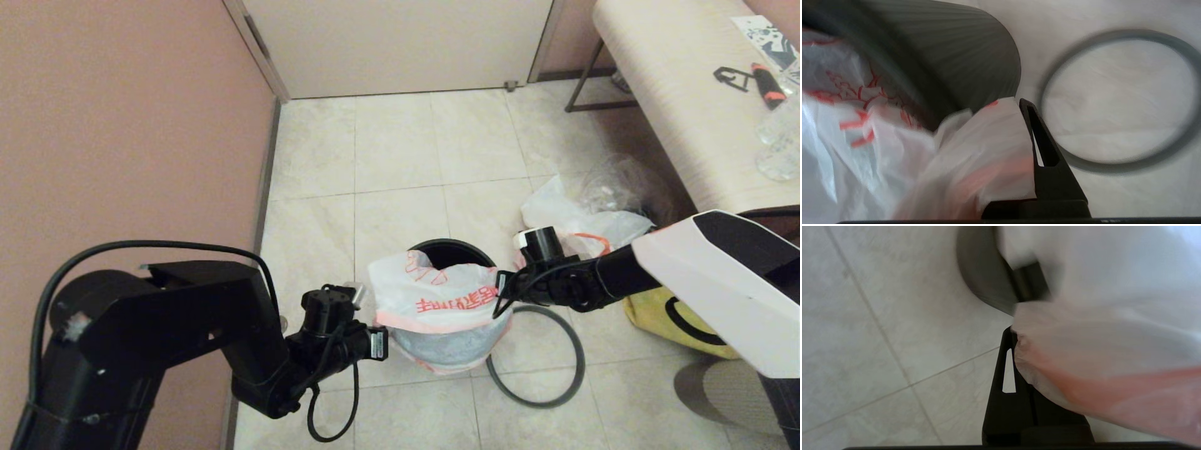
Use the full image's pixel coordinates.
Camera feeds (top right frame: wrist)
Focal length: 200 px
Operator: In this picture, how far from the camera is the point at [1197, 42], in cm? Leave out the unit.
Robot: 23.8
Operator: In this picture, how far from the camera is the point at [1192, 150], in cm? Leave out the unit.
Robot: 30.6
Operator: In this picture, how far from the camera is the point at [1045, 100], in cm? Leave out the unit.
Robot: 32.4
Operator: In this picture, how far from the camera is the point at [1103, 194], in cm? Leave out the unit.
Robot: 39.1
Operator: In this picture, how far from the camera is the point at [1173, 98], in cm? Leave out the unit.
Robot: 27.7
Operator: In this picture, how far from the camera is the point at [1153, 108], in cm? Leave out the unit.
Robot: 29.0
